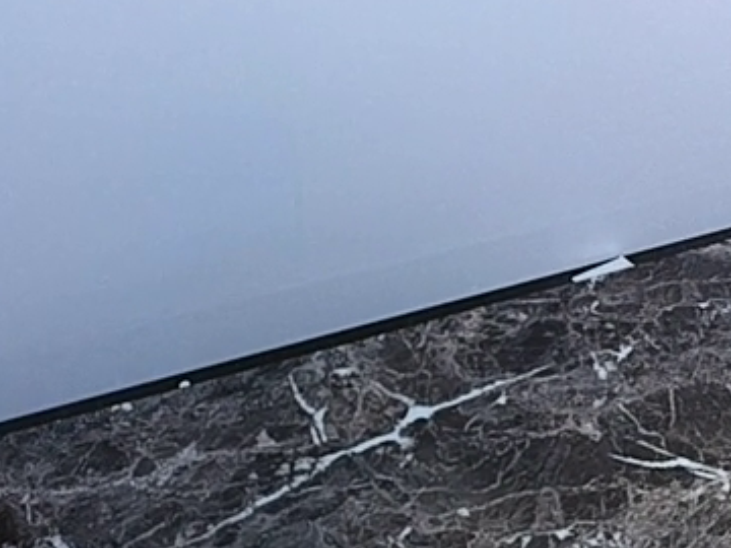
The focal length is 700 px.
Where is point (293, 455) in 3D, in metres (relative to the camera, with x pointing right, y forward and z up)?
(-0.047, 0.442, -0.118)

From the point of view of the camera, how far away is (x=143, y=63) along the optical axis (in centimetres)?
40.0

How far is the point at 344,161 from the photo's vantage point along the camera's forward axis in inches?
18.80

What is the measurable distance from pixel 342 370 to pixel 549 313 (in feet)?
0.548

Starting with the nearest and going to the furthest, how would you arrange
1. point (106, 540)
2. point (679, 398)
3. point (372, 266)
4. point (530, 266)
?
1. point (106, 540)
2. point (679, 398)
3. point (372, 266)
4. point (530, 266)

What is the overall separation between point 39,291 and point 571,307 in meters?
0.402

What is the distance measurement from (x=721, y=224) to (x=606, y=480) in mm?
350

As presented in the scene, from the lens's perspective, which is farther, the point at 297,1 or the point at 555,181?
the point at 555,181

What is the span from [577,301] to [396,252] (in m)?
0.150

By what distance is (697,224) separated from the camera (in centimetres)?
61.5

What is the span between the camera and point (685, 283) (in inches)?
21.50

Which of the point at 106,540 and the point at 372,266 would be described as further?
the point at 372,266

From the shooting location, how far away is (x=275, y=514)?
0.405 m

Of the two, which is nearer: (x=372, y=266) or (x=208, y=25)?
(x=208, y=25)

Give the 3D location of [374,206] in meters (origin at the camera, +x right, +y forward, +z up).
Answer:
(0.007, 0.504, 0.049)

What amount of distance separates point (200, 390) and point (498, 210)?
0.266 meters

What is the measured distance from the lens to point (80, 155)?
0.418 meters

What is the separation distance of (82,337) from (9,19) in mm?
241

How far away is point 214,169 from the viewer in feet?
1.487

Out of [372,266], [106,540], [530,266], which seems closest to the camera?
[106,540]

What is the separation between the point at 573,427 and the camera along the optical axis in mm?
439

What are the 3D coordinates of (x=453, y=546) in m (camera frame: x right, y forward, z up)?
(0.051, 0.377, -0.156)

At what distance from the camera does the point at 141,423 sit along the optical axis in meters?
0.474
